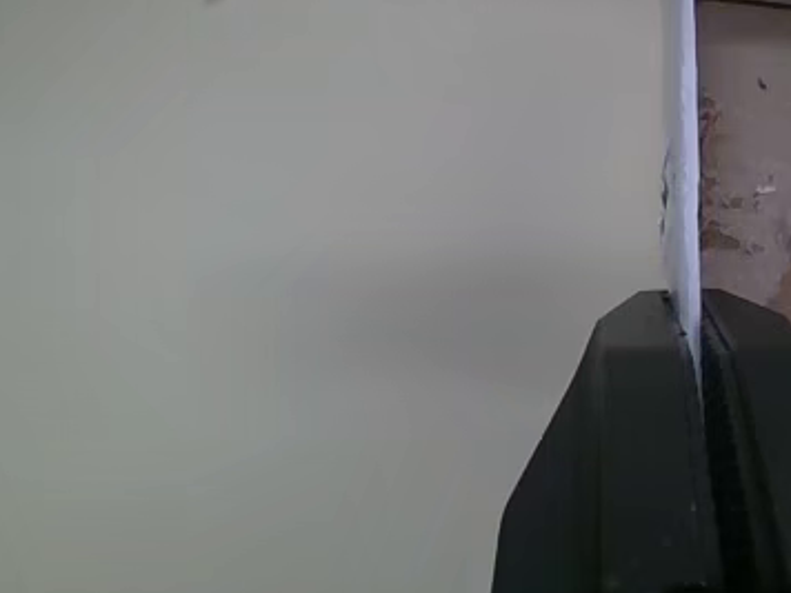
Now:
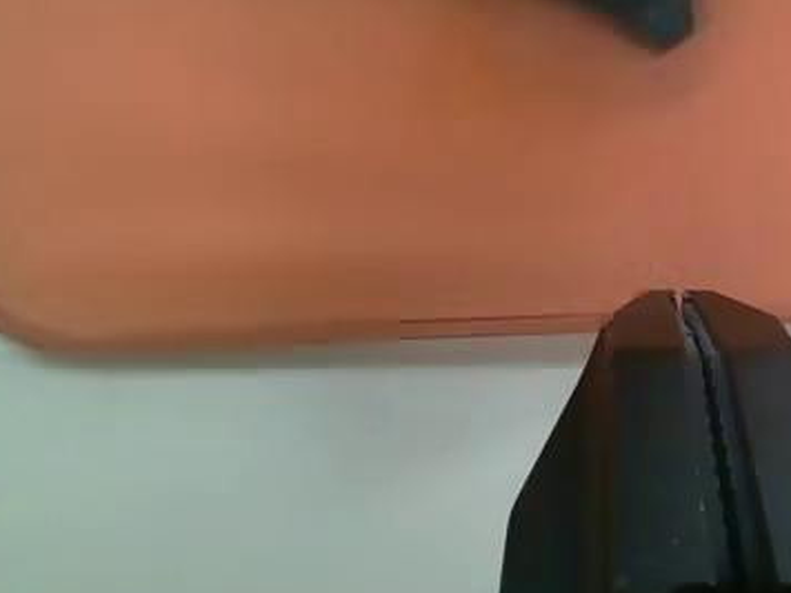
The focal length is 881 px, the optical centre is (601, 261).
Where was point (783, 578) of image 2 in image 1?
on the gripper
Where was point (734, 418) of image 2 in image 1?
on the gripper
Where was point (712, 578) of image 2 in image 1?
on the gripper
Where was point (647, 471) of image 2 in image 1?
on the gripper
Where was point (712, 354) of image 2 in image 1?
on the gripper
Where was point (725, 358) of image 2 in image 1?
on the gripper
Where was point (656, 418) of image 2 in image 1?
on the gripper
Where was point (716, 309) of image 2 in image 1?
on the gripper
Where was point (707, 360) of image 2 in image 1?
on the gripper
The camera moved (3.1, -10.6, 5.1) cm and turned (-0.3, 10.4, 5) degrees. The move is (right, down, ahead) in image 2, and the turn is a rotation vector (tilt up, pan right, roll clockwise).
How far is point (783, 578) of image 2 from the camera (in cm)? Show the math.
In image 1: it moves with the camera, so can't triangulate
Depth by eye ≈ 5.6 cm
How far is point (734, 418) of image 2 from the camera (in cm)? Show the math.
In image 1: it moves with the camera, so can't triangulate
Depth by eye ≈ 6.9 cm
